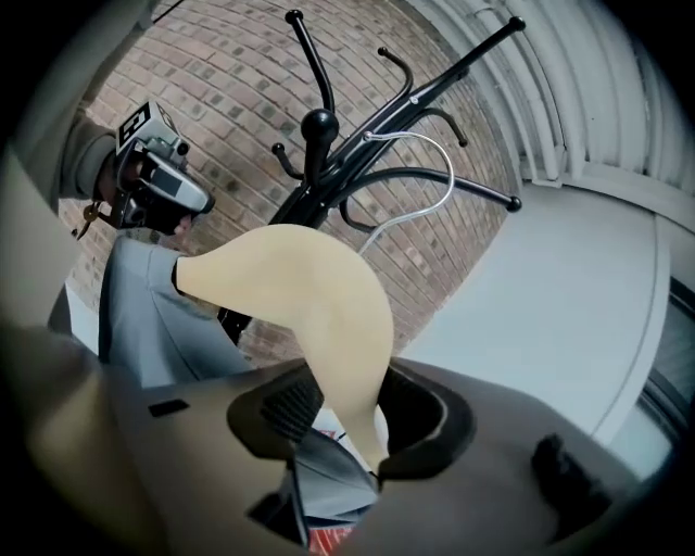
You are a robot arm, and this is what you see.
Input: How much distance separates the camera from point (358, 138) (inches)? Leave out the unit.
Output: 7.0
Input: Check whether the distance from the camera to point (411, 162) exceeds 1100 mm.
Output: no
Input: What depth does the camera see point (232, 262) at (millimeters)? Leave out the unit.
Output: 72
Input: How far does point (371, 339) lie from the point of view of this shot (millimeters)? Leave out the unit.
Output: 80
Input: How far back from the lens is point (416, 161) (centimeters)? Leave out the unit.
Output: 55.7
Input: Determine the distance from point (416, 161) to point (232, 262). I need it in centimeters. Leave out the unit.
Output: 74.5
